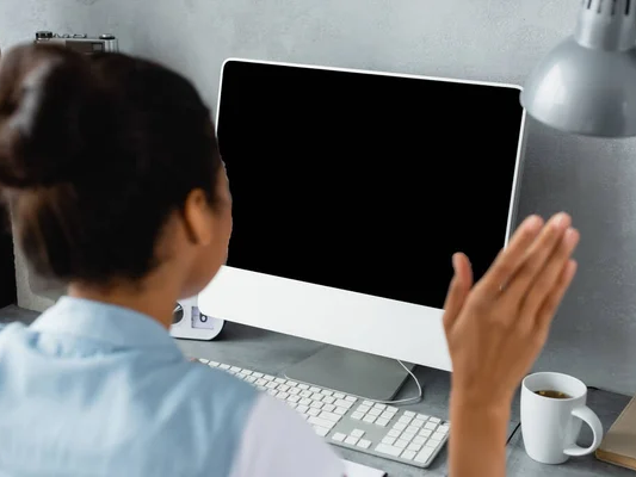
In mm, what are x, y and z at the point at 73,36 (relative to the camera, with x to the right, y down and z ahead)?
(-419, -346, 1481)

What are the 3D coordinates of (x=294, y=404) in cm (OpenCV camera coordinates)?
(-3, 24, 122)

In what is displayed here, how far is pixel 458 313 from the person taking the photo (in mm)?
713

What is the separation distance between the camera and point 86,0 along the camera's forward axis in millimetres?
1542

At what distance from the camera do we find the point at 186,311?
145cm

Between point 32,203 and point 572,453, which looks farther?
point 572,453

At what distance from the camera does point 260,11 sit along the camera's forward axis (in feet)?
4.58

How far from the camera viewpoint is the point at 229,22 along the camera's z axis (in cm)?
143

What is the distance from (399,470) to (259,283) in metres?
0.37

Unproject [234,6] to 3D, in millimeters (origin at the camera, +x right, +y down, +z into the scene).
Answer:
(-137, -380, 1413)

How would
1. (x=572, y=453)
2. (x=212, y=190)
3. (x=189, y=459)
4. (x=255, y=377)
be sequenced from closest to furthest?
1. (x=189, y=459)
2. (x=212, y=190)
3. (x=572, y=453)
4. (x=255, y=377)

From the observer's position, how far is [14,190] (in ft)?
2.20

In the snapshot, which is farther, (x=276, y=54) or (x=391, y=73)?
(x=276, y=54)

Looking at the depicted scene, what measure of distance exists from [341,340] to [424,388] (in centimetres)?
15

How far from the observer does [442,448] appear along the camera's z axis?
1.12m

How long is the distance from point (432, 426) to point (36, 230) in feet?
2.19

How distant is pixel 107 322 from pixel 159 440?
117 millimetres

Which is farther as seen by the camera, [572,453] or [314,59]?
[314,59]

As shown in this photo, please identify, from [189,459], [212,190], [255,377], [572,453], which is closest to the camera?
[189,459]

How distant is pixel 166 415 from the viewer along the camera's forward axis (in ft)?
2.05

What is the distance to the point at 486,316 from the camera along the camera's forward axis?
2.25 ft

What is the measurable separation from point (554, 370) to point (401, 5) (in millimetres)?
597

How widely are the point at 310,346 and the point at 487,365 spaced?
735 mm
